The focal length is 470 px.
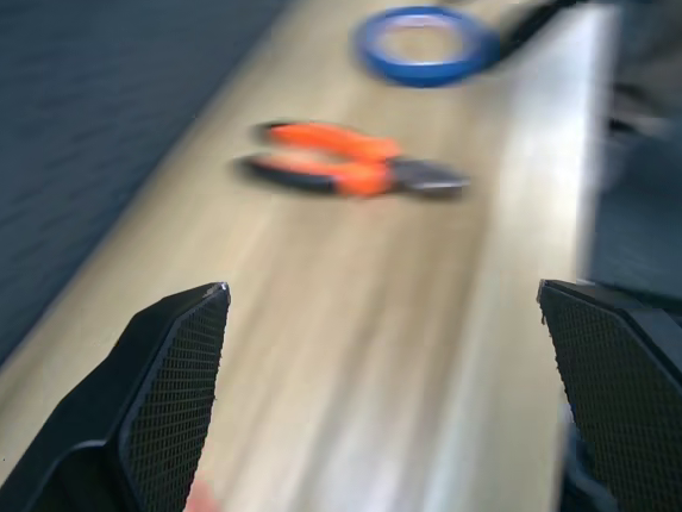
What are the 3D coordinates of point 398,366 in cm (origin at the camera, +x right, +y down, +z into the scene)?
(2.9, 5.6, 23.7)

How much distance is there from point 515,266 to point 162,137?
25.0 cm

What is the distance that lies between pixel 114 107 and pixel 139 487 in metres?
0.276

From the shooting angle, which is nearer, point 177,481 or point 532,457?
point 177,481

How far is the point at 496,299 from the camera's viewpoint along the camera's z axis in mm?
254

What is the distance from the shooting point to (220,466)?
0.709ft

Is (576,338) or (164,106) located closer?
(576,338)

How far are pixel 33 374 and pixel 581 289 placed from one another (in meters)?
0.265

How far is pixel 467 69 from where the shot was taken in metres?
0.379

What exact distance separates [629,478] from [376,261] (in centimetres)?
20.5

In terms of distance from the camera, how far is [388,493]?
0.204 meters

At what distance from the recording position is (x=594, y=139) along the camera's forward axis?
0.322m

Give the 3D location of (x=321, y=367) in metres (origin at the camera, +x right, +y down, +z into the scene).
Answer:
(-0.010, 0.057, 0.239)

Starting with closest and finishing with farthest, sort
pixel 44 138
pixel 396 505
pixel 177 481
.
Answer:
pixel 177 481 → pixel 396 505 → pixel 44 138

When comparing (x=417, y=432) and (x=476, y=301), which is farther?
(x=476, y=301)

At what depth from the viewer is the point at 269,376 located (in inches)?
9.38

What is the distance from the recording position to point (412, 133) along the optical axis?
0.336 metres

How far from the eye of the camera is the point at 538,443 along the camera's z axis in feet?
0.696

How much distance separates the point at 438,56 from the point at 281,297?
0.256m

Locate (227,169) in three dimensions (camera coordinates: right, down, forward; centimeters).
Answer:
(-7.8, -6.0, 32.5)

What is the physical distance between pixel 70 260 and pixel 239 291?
0.103m

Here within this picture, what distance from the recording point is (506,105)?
0.349m

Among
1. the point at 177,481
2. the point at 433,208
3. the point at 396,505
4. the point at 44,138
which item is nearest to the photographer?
the point at 177,481
